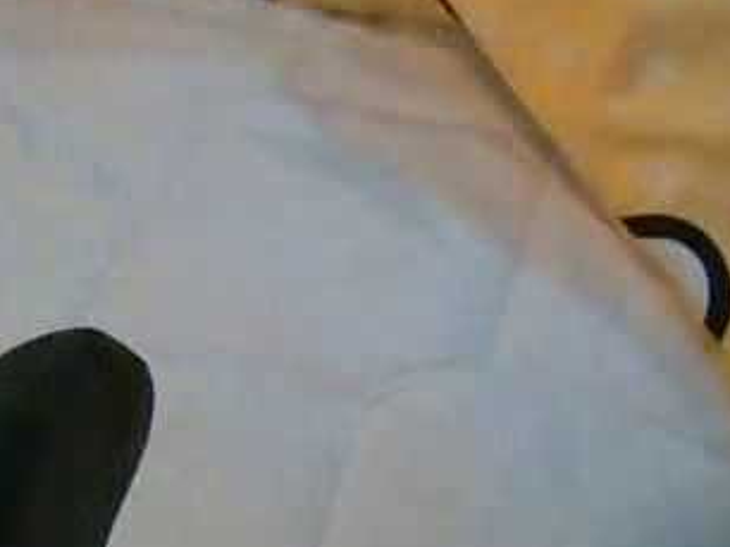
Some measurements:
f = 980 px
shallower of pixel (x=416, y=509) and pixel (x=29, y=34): pixel (x=416, y=509)
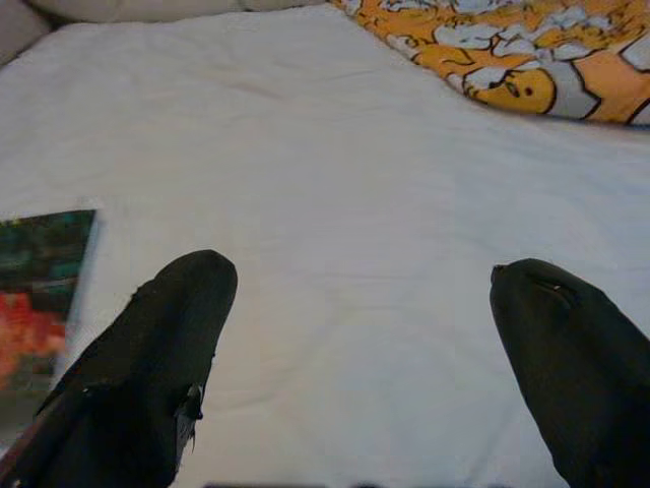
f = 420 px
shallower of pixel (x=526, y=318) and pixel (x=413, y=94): pixel (x=526, y=318)
